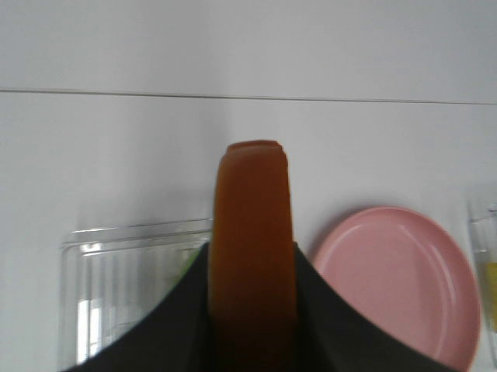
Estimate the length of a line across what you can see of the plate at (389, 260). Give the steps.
Real size: about 19.2 cm
Opposite edges: (338, 226), (479, 325)
Size in pixels = sqrt((479 - 338)^2 + (325 - 226)^2) = 172 px
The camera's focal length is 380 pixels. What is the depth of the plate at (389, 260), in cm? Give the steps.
Distance from the camera = focal length * real size / size in pixels = 380 * 19.2 / 172 = 42.4 cm
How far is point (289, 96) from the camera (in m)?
0.458
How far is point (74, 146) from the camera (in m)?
0.379
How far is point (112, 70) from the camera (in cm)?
40.6
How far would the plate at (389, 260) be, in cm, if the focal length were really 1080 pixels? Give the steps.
Distance from the camera = focal length * real size / size in pixels = 1080 * 19.2 / 172 = 120.6 cm
